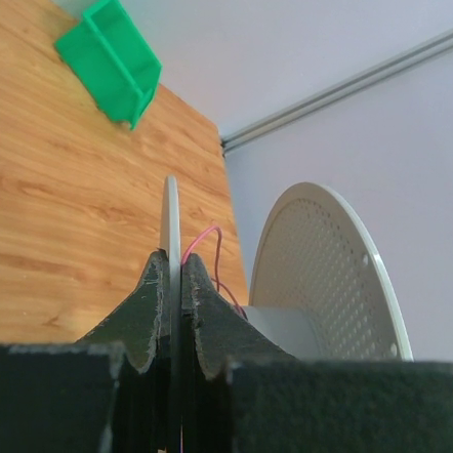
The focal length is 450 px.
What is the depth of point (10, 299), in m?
0.462
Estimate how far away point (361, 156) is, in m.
0.939
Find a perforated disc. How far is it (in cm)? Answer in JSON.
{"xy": [319, 276], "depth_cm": 17.2}
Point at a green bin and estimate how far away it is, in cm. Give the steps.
Location: (105, 50)
Endpoints: (83, 20), (147, 105)
Size in the image = sqrt((147 - 83)^2 + (105 - 20)^2) = 106 px
True size ≈ 15.0 cm
Distance from the camera = focal length * true size / size in the image = 450 * 15.0 / 106 = 63.7 cm
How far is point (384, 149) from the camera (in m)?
0.913
